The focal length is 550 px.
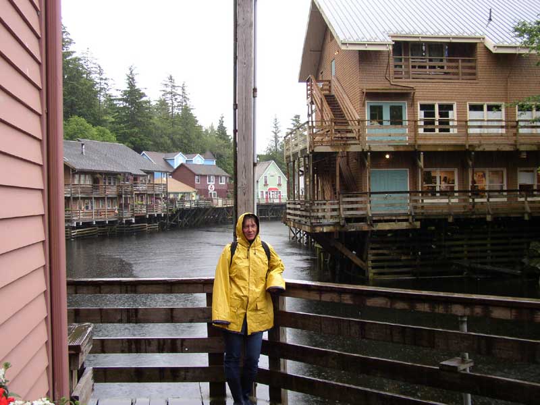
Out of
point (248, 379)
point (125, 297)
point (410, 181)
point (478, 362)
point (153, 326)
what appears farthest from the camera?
point (410, 181)

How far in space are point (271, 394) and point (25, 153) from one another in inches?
110

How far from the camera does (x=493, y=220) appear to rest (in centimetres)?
2161

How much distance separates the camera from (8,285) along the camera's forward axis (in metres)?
2.33

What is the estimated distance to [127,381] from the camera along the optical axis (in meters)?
4.38

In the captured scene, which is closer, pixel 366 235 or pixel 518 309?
pixel 518 309

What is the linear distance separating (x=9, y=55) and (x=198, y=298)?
1567cm

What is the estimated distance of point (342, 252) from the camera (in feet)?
66.3

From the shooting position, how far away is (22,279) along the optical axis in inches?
98.6

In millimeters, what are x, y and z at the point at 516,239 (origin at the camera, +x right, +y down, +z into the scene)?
(9607, 1463, 21672)

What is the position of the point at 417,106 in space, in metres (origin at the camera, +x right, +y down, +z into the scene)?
(6.12, -3.96, 23.03)

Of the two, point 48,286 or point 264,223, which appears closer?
point 48,286

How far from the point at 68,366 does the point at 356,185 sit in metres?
21.0

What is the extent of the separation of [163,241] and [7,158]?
3994 cm

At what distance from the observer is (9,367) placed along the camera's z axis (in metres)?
2.08

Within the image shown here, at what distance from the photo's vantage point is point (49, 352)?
111 inches

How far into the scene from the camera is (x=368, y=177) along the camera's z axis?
21109mm

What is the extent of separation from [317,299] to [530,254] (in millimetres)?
19831

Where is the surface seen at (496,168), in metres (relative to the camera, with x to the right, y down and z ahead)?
(9.58, -1.44, 23.48)

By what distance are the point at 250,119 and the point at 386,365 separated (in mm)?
2164

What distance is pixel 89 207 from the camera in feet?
164

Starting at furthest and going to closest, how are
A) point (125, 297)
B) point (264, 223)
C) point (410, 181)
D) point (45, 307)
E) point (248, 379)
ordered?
point (264, 223), point (410, 181), point (125, 297), point (248, 379), point (45, 307)

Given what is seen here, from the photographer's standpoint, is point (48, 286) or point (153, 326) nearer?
point (48, 286)
